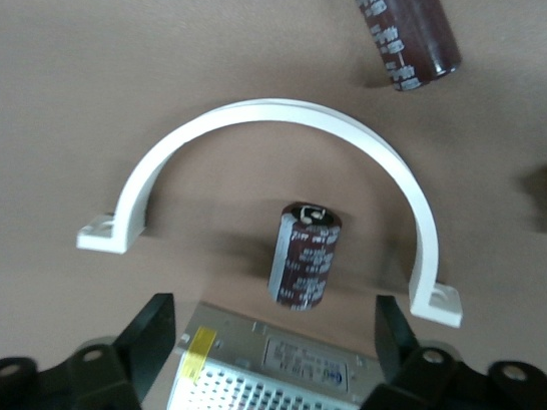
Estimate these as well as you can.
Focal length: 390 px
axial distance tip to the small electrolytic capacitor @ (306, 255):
21 millimetres
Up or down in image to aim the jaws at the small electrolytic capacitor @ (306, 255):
Up
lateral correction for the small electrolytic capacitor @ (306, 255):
Right
